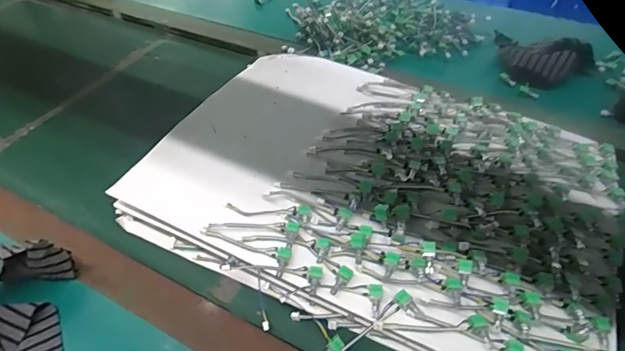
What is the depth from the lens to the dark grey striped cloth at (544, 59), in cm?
64.1
